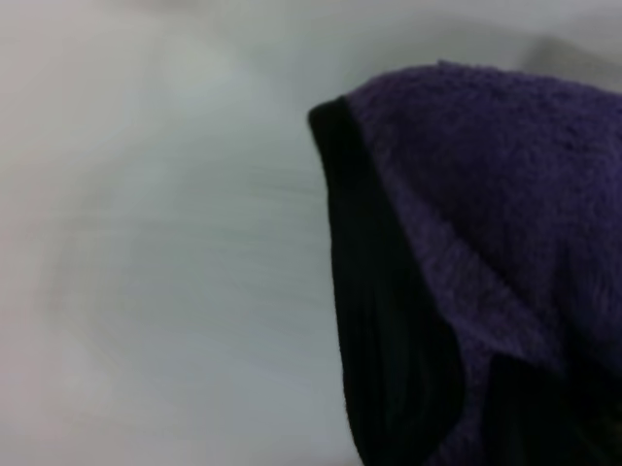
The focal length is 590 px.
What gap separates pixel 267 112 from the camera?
0.140 m

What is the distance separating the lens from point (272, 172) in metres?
0.141

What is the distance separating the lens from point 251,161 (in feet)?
0.468

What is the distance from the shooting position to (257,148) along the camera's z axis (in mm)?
142

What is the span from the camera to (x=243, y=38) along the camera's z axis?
0.455 ft

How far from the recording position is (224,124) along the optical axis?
0.144m

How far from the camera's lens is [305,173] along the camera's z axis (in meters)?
0.138

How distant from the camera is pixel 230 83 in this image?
0.141 m

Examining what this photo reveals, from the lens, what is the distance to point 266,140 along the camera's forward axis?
0.461 feet
